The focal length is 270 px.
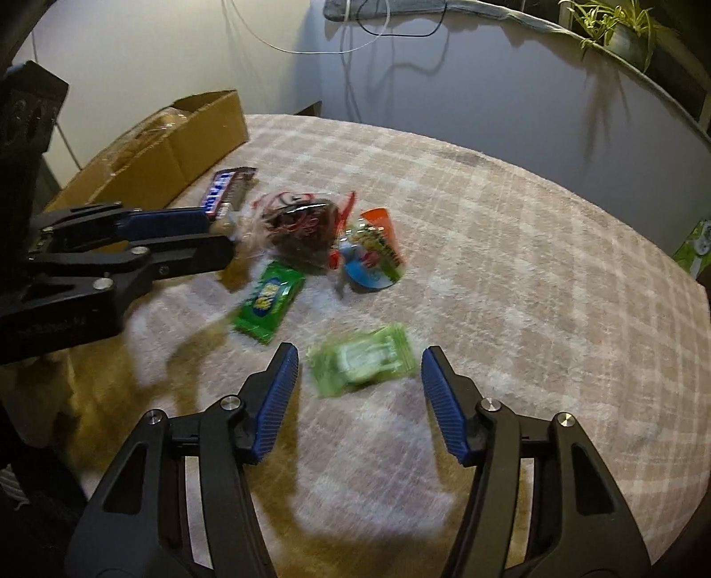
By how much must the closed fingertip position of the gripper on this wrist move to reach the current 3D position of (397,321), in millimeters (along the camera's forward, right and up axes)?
(6, 19, 16)

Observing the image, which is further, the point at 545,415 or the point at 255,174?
the point at 255,174

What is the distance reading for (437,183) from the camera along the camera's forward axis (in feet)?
0.643

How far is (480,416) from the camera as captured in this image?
7.0 cm

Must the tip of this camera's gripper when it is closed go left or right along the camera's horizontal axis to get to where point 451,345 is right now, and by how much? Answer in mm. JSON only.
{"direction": "right", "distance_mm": 45}

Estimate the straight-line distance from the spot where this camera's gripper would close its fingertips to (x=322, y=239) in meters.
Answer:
0.064

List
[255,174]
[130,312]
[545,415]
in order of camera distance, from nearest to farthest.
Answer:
[545,415], [130,312], [255,174]

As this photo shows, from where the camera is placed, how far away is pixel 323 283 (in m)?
0.150

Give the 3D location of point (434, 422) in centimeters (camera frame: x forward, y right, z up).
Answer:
(10.6, 3.4, -6.2)

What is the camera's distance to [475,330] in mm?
130

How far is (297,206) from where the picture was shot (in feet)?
0.453

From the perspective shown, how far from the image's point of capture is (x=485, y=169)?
20.8 cm

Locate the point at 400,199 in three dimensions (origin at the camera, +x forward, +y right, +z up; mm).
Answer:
(187, 31, 57)

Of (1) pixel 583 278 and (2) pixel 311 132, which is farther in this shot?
(2) pixel 311 132

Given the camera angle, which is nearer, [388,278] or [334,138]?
[388,278]

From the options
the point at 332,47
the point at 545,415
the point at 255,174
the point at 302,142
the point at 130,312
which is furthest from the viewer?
the point at 332,47

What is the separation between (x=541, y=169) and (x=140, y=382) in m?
0.754

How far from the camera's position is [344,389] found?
0.116 m

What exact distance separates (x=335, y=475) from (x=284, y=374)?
0.050 metres

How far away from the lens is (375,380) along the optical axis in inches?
4.68

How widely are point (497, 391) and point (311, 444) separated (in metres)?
0.088

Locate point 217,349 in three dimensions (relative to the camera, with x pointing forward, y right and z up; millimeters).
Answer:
(127, -72, -36)

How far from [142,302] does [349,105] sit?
27.78 inches

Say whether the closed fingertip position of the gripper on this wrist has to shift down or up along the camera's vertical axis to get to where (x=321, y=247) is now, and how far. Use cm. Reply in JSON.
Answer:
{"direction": "up", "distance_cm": 5.5}

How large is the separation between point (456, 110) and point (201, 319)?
0.644 metres

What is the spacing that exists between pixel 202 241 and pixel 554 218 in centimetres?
23.8

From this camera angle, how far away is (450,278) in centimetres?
14.8
